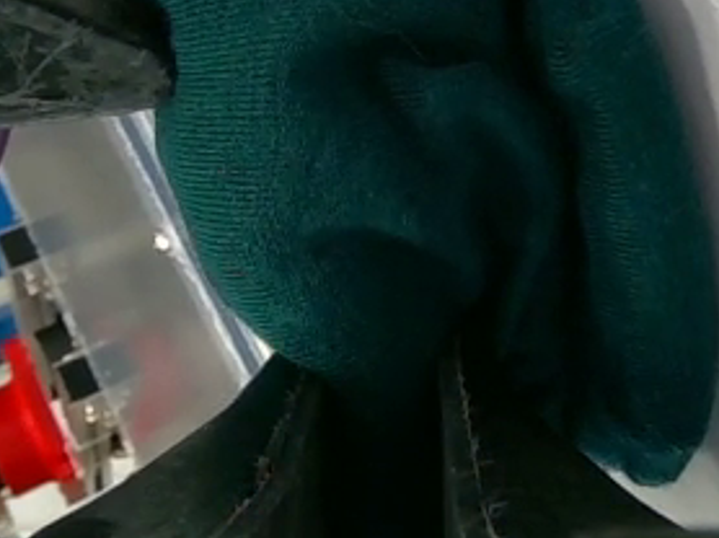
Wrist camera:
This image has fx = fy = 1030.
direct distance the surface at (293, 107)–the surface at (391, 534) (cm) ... 5.1
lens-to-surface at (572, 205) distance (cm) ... 12.2
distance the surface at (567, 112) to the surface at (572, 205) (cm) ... 1.2
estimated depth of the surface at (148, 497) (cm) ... 8.5
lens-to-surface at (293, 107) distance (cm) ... 11.3
